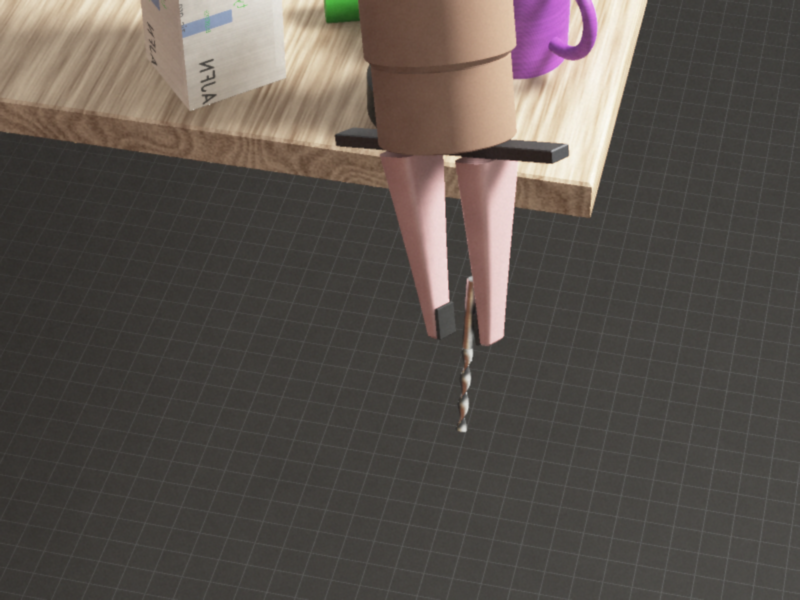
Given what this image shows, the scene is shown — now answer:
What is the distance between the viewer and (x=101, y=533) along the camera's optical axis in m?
2.122

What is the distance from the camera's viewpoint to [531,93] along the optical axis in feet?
4.598

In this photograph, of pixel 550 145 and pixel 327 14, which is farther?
pixel 327 14

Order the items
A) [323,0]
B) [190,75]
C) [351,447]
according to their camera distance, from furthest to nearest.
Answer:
[351,447], [323,0], [190,75]

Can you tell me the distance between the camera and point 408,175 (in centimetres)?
91.9

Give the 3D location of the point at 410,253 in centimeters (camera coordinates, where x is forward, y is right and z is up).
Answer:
(93.6, 0.5, 2.1)

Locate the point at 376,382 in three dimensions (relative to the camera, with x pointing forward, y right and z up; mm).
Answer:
(2278, -26, -91)

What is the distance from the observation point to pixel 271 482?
7.124ft

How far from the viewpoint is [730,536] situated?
2.112 meters

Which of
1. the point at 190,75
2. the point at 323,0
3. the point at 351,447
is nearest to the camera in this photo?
the point at 190,75

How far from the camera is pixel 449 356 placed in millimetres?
2306

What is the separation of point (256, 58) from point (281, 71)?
0.083 feet

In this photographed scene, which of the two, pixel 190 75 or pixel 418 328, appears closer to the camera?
pixel 190 75

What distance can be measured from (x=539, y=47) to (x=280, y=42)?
17.5 cm

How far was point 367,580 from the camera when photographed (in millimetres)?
2074

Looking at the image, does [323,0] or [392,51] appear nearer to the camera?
[392,51]

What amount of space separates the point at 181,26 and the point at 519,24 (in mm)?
225

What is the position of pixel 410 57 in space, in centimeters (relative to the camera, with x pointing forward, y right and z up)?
(87.4, 0.4, 10.2)

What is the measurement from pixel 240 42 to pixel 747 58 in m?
1.451

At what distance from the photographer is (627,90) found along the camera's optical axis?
265.8 centimetres

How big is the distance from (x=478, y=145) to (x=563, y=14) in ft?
1.737

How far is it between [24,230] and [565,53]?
121.6 cm

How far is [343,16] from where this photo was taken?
1.450 metres
